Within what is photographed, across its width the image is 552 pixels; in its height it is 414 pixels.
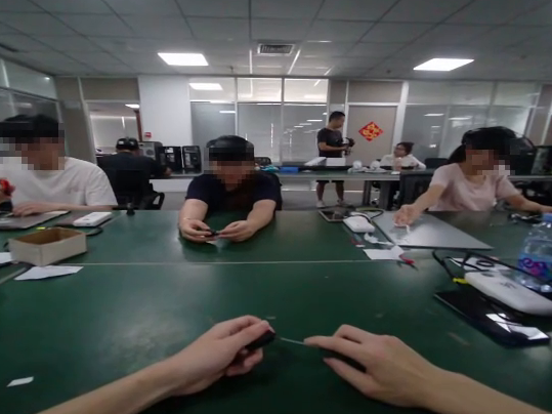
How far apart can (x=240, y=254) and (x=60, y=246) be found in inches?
17.50

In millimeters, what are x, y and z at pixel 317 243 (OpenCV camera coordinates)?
(140, 164, 1094)

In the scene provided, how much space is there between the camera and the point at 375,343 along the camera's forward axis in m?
0.36

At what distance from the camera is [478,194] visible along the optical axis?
1.64 meters

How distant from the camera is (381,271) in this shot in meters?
1.08

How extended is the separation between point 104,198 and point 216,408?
1.45 m

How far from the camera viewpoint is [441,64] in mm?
4375

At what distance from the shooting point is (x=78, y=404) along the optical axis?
0.27 meters

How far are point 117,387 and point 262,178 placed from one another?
1.05 meters

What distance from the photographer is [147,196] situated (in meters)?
2.79

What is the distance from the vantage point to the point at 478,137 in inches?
56.97

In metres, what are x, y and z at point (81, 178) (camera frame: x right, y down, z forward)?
(-0.911, -0.177, 1.463)

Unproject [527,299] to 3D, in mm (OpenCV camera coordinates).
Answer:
(419, 205, 539)

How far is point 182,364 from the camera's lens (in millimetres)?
323

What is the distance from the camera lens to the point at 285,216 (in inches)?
53.78
